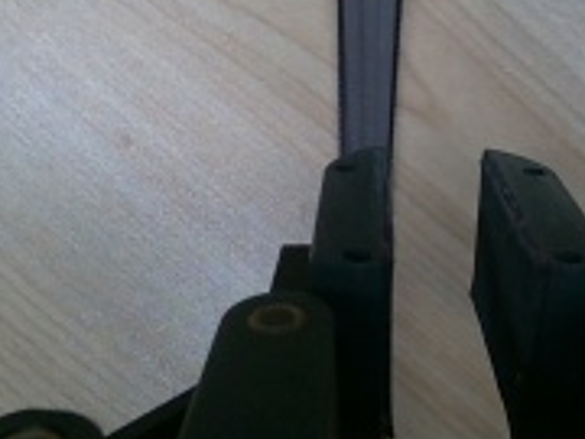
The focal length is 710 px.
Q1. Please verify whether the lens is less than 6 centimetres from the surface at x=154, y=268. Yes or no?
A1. No

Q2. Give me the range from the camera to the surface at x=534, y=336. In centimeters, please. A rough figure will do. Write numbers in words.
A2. Seven centimetres

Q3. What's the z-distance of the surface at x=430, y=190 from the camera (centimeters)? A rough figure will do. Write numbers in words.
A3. Twelve centimetres

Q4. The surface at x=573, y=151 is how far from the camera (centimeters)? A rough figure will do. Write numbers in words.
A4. Twelve centimetres

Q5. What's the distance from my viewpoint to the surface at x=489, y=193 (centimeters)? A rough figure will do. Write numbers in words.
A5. Nine centimetres

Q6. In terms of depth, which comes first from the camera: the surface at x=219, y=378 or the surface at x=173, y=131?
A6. The surface at x=219, y=378

